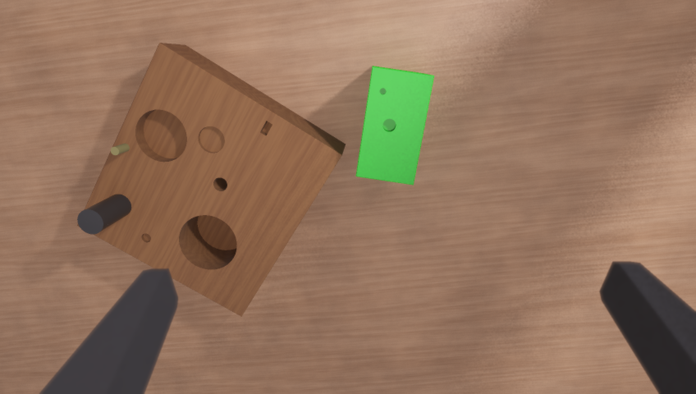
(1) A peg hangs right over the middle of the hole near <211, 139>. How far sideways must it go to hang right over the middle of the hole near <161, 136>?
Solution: 4.2 cm
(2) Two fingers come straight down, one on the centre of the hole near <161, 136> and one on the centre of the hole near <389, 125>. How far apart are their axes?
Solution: 18.8 cm
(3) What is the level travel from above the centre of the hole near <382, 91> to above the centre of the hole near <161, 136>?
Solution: 18.6 cm
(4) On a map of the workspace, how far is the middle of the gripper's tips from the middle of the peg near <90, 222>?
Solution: 23.4 cm
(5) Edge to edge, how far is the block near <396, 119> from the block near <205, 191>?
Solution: 1.4 cm
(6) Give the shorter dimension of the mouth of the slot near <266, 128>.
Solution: 0.6 cm
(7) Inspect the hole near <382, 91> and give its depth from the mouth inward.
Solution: 0.4 cm
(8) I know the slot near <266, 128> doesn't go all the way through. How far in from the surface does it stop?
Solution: 0.7 cm
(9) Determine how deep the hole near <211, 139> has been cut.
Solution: 0.4 cm
